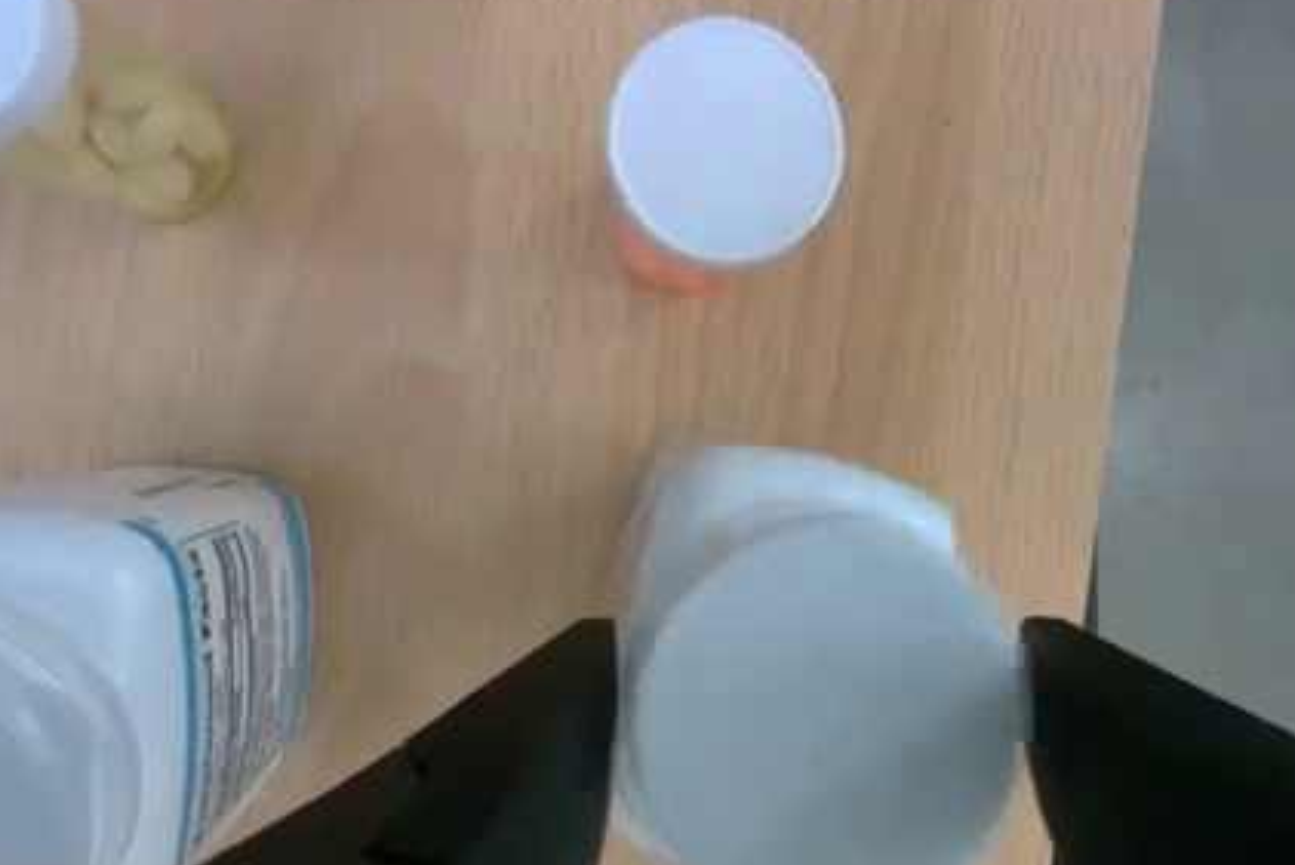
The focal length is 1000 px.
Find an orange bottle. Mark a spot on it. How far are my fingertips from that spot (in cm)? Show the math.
Where the fingertips would meet: at (842, 669), depth ≈ 10.9 cm
Orange bottle: at (724, 155), depth ≈ 10.8 cm
Ahead = object depth - fingertip depth = 10.8 - 10.9 = -0.1 cm
Right of the fingertips ≈ -1.3 cm
Down from the fingertips ≈ -5.6 cm
Distance = √(ahead² + right² + down²) = √((-0.1)² + (-1.3)² + (-5.6)²) = 5.7 cm
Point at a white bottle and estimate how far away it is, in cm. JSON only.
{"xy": [825, 709], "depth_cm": 9.4}
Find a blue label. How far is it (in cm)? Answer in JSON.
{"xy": [244, 657], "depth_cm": 13.1}
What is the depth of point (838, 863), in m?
0.09
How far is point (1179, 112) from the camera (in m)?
1.25
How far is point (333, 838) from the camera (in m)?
0.06
